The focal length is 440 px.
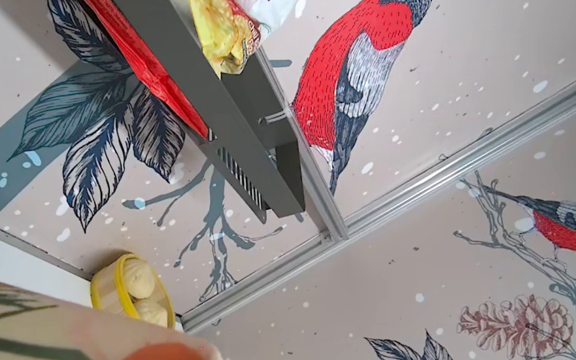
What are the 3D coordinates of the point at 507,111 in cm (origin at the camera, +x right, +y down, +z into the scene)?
(41.6, -11.5, 99.3)

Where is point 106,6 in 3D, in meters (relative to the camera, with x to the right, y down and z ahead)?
(-0.131, -0.114, 0.313)

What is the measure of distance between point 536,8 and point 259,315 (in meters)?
0.727

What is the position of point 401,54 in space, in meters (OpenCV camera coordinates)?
(0.163, -0.174, 0.757)

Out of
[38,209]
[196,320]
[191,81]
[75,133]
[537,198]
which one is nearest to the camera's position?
[191,81]

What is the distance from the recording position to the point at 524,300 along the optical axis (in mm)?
866

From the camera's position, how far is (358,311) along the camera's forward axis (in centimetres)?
94.6

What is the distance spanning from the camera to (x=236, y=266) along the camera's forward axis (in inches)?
38.91

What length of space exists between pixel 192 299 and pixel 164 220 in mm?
305

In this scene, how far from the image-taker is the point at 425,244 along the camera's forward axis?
3.200 ft

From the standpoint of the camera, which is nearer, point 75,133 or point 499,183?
point 75,133

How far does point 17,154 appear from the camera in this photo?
53.7cm

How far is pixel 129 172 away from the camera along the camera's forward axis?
656 millimetres

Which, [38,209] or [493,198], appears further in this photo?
[493,198]

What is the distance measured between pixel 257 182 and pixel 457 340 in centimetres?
55.8

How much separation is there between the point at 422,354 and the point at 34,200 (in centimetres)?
74.0

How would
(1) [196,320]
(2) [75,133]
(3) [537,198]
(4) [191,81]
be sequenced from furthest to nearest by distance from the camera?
(1) [196,320] → (3) [537,198] → (2) [75,133] → (4) [191,81]

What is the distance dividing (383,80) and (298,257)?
16.62 inches

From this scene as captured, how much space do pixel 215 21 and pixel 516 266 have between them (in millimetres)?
757

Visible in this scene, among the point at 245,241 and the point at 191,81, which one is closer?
the point at 191,81

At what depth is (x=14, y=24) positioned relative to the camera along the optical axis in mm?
442

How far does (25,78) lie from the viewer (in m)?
0.483

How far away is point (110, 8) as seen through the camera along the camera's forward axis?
0.316m
